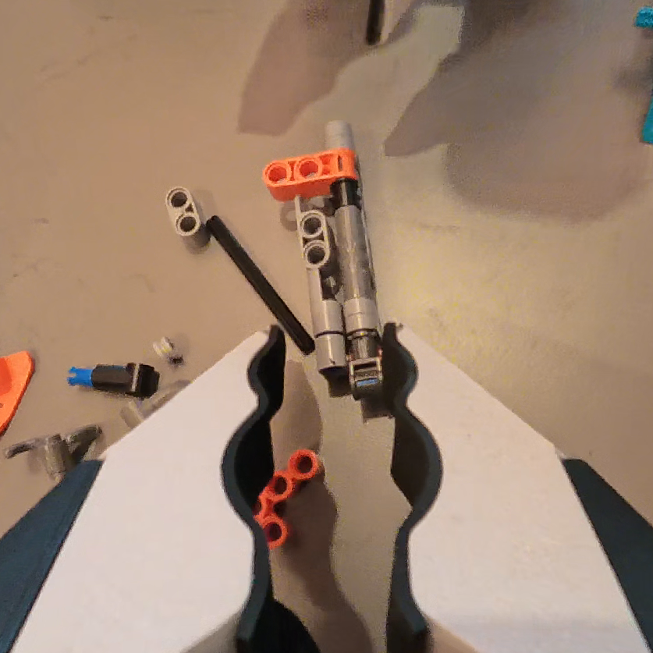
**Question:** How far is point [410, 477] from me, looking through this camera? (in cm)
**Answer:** It's 10.3cm away.

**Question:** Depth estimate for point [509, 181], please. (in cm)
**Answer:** That's 16.9cm.

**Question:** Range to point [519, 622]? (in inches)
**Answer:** Point [519, 622] sits about 2.6in away.

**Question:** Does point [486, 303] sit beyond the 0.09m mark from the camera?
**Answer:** yes

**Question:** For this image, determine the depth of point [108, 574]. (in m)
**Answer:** 0.073m or so.

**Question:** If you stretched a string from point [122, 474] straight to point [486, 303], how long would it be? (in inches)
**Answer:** Somewhere around 4.1in.

